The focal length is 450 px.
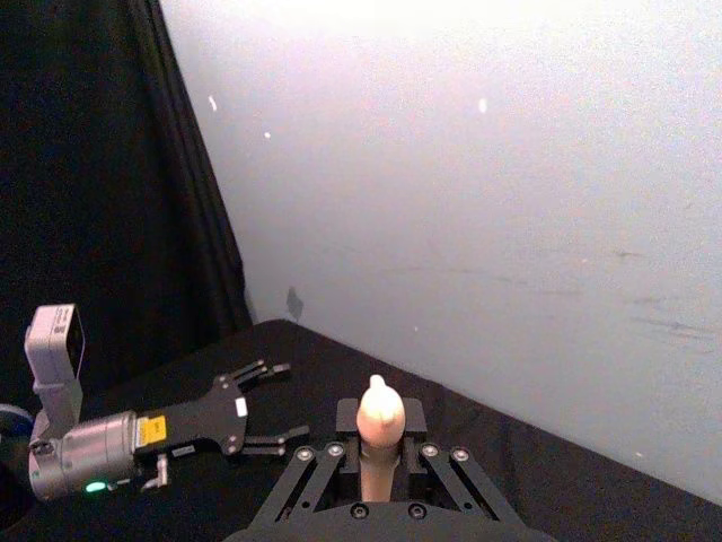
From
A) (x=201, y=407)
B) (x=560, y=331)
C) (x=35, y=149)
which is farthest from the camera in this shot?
(x=35, y=149)

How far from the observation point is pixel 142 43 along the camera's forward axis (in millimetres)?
871

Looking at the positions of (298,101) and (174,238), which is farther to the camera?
(174,238)

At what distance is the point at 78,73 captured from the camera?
2.703 feet

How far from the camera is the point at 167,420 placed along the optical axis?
0.396 meters

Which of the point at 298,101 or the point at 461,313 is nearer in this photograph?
the point at 461,313

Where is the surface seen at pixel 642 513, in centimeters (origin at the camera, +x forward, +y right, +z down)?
(38.3, 24.7, 21.0)

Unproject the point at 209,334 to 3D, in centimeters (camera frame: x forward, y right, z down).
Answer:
(104.6, -35.2, 15.0)

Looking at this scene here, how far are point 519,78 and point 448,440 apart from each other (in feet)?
1.257

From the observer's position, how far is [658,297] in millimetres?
366

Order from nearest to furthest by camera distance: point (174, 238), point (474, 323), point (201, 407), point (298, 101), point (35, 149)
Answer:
point (201, 407), point (474, 323), point (298, 101), point (35, 149), point (174, 238)

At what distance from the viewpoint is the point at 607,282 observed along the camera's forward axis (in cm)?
39.5

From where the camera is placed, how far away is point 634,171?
0.348 meters

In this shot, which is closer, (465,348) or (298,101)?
(465,348)

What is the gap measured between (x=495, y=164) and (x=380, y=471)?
14.24 inches

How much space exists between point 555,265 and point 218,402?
0.346m

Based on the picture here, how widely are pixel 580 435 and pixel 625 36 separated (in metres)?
0.381

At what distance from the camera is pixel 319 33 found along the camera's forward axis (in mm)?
566

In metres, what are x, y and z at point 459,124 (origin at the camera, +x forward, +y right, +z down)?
(0.456, 0.104, -0.151)

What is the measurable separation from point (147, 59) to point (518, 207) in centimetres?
81.2

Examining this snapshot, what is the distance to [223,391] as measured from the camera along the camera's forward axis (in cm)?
42.4

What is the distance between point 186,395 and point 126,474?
1.182 ft

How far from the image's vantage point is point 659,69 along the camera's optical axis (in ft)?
1.029
